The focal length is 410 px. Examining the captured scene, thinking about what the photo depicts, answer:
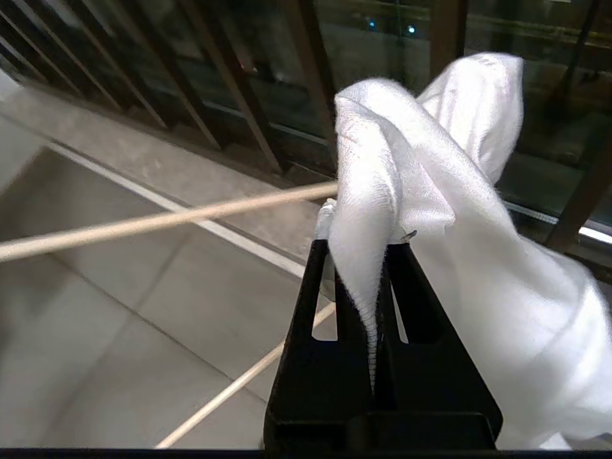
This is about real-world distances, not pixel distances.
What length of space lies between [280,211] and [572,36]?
480 mm

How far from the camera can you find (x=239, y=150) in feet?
2.225

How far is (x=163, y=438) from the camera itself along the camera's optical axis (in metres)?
0.837

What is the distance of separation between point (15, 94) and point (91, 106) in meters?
0.326

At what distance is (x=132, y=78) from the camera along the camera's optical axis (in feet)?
2.152

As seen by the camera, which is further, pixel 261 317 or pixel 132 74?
pixel 261 317

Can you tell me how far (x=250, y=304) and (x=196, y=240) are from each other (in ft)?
0.739

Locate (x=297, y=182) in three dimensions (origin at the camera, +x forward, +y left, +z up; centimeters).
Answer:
(61.9, 1.2, 7.0)

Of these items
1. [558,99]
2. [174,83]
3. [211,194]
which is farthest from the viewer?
[211,194]

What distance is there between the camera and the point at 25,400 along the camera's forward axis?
0.982m

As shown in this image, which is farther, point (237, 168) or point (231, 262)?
point (231, 262)

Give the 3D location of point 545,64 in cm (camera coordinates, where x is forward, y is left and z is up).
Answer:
(27.0, -15.9, 11.0)

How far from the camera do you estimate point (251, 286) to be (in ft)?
3.058

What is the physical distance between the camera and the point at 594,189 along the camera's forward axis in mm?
323

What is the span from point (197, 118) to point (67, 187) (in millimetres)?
805

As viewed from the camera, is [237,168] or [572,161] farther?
[237,168]

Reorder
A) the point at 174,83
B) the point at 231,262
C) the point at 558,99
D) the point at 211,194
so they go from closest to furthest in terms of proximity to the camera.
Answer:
1. the point at 558,99
2. the point at 174,83
3. the point at 211,194
4. the point at 231,262

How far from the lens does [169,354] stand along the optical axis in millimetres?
918

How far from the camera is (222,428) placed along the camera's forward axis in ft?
2.671

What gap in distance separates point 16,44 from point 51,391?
763mm

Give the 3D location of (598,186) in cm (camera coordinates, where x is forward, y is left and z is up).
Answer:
(31.9, -23.2, 3.4)

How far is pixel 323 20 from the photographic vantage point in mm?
342

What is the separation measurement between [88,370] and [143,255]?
0.937ft
